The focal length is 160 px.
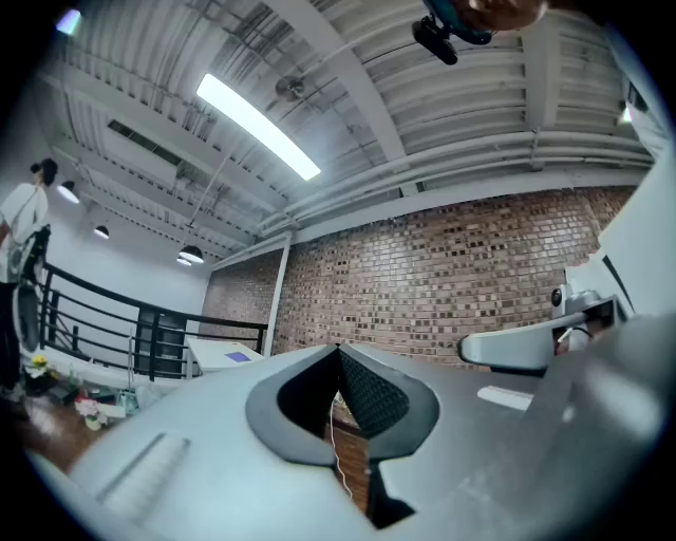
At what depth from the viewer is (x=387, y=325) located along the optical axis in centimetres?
141.4

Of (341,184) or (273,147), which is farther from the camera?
(341,184)

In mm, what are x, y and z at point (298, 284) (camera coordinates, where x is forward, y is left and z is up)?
(2277, 576, -235)

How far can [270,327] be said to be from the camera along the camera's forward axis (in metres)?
2.090

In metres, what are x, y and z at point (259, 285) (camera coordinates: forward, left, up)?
(2.913, 1.531, -0.335)

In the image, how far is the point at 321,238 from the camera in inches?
91.01

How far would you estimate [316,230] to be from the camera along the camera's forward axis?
2428 mm

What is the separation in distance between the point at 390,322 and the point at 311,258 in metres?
1.422

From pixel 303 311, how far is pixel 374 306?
986 mm

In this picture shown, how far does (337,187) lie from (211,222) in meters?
3.064

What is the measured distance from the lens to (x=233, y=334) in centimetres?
296.4

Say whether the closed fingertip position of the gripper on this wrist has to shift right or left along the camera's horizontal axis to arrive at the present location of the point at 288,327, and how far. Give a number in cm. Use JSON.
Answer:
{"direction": "left", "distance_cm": 69.7}

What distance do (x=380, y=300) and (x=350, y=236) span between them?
91.8 cm

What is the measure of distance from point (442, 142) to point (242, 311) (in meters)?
4.242

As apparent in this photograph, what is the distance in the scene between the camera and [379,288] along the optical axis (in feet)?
5.161

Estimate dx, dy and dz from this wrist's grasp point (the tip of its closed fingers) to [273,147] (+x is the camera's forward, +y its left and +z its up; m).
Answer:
(0.913, 0.516, 1.007)

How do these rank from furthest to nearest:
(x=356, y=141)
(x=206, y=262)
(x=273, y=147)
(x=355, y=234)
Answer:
(x=206, y=262) > (x=355, y=234) > (x=356, y=141) > (x=273, y=147)

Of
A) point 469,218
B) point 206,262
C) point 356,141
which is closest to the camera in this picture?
point 469,218

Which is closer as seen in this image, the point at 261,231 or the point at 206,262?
the point at 261,231

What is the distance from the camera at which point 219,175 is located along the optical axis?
5.150ft

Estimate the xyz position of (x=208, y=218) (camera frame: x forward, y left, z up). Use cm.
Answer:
(285.1, 283.5, 111.0)

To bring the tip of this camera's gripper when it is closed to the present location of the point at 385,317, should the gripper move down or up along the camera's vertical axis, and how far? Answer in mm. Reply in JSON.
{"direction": "down", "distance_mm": 414}

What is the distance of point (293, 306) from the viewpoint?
2.194 m

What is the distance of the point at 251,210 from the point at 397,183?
251.8 centimetres

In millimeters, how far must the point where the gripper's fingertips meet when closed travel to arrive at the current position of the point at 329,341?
1762

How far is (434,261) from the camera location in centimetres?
134.5

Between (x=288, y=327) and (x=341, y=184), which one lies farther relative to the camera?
(x=288, y=327)
